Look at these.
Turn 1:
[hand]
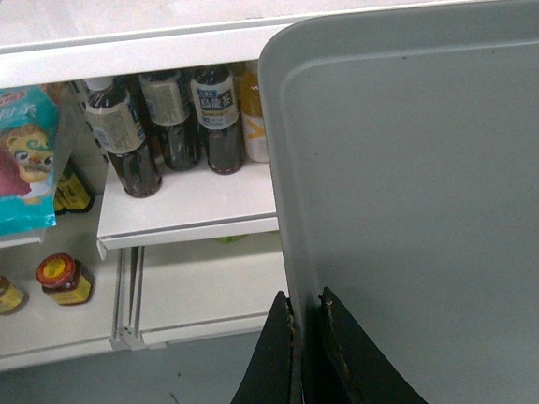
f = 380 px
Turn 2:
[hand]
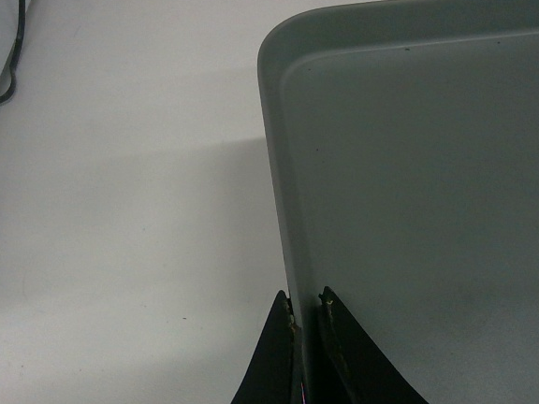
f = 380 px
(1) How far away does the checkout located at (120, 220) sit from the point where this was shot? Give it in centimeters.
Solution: About 20.4 cm.
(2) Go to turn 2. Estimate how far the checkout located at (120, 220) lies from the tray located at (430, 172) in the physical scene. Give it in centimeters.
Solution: Around 15.6 cm.
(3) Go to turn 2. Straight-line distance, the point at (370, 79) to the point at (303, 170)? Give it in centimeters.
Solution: Roughly 5.3 cm in a straight line.
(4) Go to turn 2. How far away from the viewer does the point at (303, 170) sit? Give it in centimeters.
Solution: About 13.2 cm.
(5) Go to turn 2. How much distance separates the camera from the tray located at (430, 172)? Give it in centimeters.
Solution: 12.9 cm, roughly.
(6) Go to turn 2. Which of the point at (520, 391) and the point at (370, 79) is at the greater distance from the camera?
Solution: My answer is the point at (370, 79).
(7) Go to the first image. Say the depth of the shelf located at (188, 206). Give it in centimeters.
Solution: About 61.3 cm from the camera.
